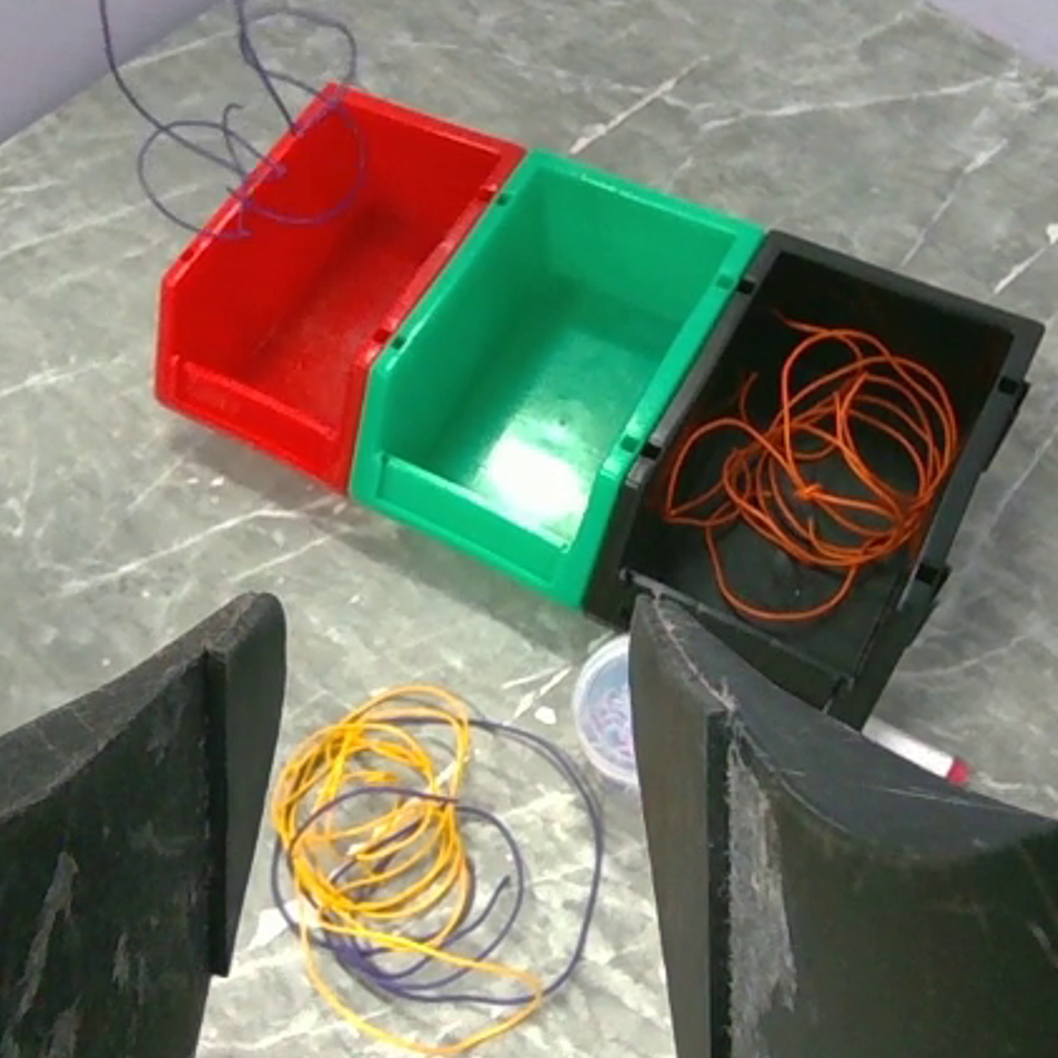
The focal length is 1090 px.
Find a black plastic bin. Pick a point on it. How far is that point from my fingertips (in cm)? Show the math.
Where the fingertips would meet: pixel (455, 622), depth ≈ 14.9 cm
Black plastic bin: pixel (991, 350), depth ≈ 44.9 cm
Ahead = object depth - fingertip depth = 44.9 - 14.9 = 30.0 cm
Right of the fingertips ≈ 21.0 cm
Down from the fingertips ≈ -7.4 cm
Total distance = √(ahead² + right² + down²) = √(30.0² + 21.0² + (-7.4)²) = 37.4 cm
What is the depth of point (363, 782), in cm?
46.7
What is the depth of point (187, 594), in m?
0.522
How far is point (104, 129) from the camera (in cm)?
68.5
